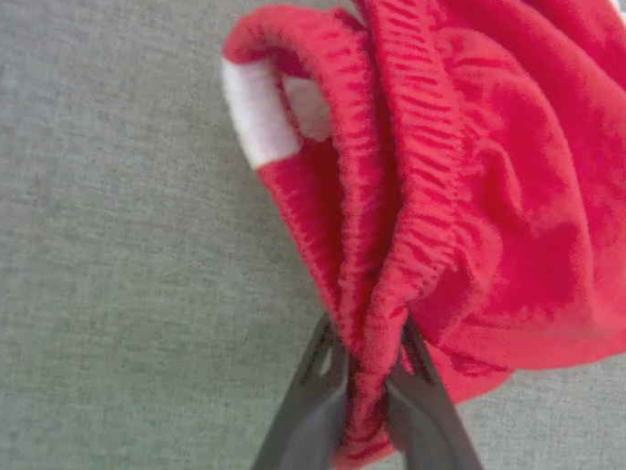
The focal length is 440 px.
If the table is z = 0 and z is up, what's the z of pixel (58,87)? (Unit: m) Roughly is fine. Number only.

0.00

